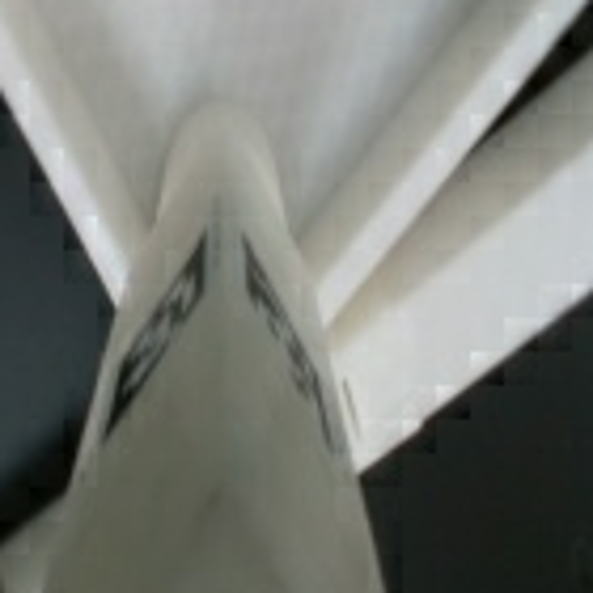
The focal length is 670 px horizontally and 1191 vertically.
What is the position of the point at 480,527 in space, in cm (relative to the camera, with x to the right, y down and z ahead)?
(5.9, 4.2, 22.2)

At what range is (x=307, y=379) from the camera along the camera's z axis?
89 millimetres

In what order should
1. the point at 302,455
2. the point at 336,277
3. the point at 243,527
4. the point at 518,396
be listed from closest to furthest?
the point at 243,527 → the point at 302,455 → the point at 336,277 → the point at 518,396

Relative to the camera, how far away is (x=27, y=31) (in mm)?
160

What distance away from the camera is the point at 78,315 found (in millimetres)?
191

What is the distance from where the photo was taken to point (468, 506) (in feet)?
0.72

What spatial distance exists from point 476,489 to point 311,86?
0.09 meters

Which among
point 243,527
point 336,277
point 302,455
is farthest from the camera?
point 336,277

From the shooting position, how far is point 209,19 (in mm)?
178

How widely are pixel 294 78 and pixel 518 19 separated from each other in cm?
5.7

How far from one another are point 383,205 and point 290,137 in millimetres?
33

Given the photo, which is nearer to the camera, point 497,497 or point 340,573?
point 340,573

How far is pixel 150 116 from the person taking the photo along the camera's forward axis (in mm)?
181

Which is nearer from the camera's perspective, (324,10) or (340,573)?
(340,573)

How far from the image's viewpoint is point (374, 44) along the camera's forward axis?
0.605 feet

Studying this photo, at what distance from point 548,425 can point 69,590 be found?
18.3 cm

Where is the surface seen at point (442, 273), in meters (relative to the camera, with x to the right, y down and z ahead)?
(0.036, -0.003, 0.171)

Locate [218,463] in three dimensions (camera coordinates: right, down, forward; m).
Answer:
(-0.007, 0.008, 0.056)

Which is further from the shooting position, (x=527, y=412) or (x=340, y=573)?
(x=527, y=412)

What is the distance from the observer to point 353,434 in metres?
0.18

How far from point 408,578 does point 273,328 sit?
0.504ft

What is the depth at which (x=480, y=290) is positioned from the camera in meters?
0.17
